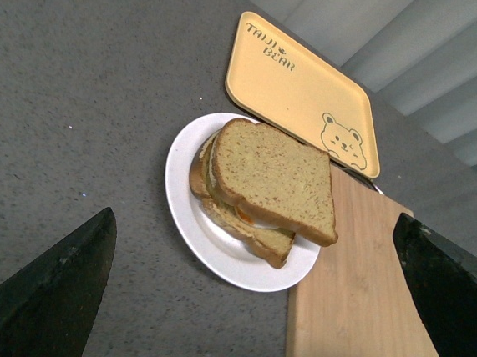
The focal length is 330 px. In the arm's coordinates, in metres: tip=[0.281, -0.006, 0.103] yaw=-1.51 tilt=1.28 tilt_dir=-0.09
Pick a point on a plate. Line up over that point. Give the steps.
Plate: at (225, 254)
Spot straight below the gripper: (100, 350)
Error right in the image ≈ 0.090 m
Error up in the image ≈ 0.087 m
Image right, in the arm's axes = (cos(yaw), sin(yaw)) = (cos(-1.51), sin(-1.51)) = (0.061, -0.998)
Image up, in the arm's axes = (-sin(yaw), cos(yaw)) = (0.998, 0.061)
Move = error right × image right + error up × image up = 0.090 × (0.061, -0.998) + 0.087 × (0.998, 0.061) = (0.092, -0.085) m
New position = tip + move = (0.281, -0.006) + (0.092, -0.085) = (0.373, -0.091) m
Length of the move = √(0.092² + (-0.085)²) = 0.125 m
Lined up before moving (within 0.02 m)? 0.125 ≥ 0.02, so no
